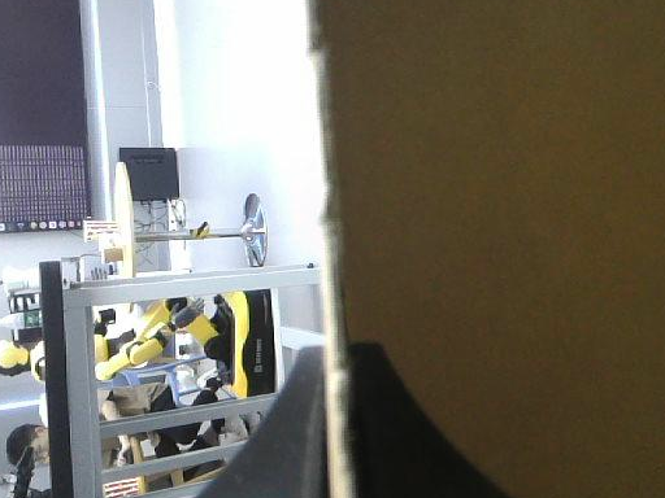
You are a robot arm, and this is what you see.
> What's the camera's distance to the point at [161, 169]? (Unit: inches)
179.1
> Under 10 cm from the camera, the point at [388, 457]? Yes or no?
yes
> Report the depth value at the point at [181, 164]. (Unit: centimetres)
448.8
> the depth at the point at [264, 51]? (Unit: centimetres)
296.2
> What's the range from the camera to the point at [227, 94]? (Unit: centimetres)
347.1
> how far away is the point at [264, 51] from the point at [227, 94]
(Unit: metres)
0.573
